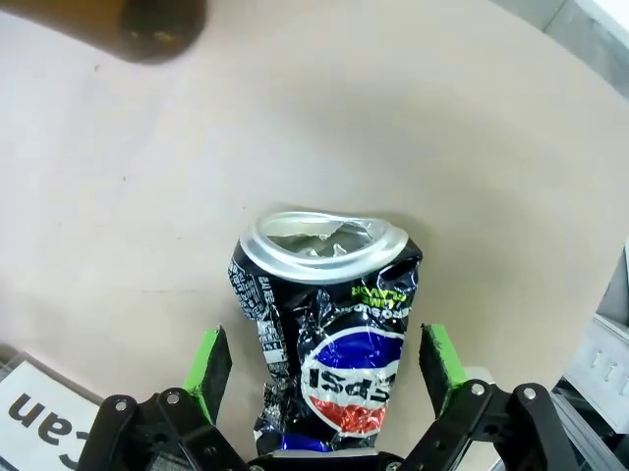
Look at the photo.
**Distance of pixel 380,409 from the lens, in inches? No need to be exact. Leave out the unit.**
5

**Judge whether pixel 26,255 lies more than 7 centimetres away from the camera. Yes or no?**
yes

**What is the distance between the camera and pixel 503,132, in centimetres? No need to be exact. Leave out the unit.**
15

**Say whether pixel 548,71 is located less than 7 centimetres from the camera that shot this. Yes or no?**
no

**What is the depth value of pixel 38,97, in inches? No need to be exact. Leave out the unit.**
6

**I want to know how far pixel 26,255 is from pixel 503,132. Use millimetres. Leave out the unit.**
276

